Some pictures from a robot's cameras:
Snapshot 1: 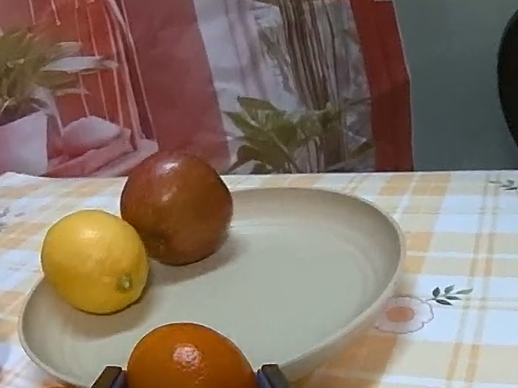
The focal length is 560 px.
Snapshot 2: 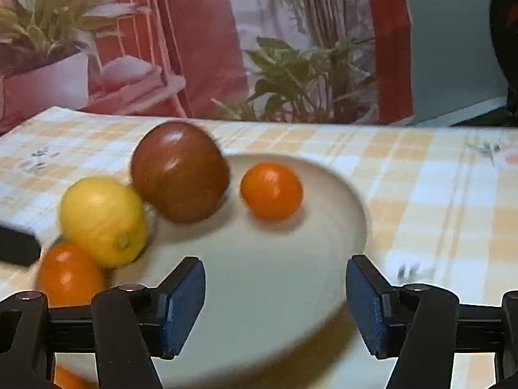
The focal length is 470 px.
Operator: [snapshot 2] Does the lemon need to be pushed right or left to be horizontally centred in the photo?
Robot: Right
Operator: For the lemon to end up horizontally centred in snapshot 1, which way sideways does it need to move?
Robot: Right
